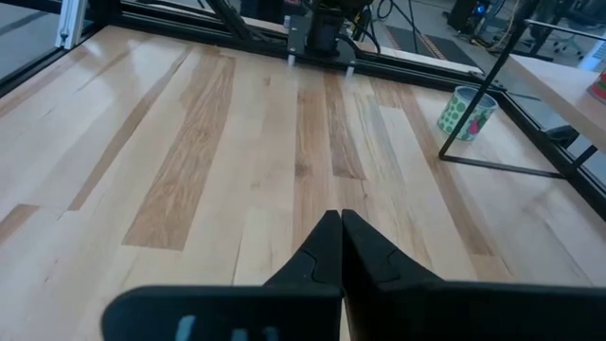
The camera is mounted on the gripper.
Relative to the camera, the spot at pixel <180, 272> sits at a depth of 22.7 centimeters.
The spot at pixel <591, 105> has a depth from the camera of 25.1 centimeters.
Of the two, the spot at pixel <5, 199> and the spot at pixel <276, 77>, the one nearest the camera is the spot at pixel <5, 199>.
